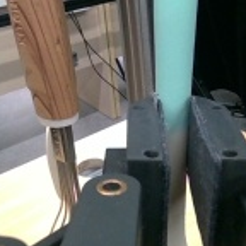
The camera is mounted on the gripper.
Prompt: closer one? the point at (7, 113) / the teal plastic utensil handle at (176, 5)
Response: The teal plastic utensil handle at (176, 5) is in front.

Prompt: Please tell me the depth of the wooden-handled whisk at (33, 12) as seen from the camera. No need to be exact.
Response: It's 13 cm away.

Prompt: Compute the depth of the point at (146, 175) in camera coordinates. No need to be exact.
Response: It's roughly 8 cm from the lens.

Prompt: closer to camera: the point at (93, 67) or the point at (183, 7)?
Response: The point at (183, 7).

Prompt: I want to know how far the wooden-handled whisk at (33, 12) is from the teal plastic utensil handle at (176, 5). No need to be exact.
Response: About 6 cm.

